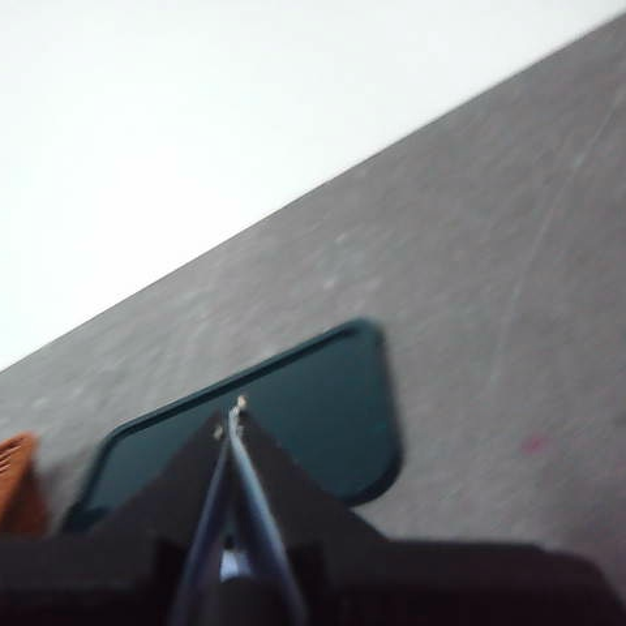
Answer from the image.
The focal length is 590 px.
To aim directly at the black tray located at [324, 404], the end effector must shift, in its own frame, down.
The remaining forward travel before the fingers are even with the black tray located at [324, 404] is 22.8 centimeters.
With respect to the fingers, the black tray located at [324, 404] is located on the right.
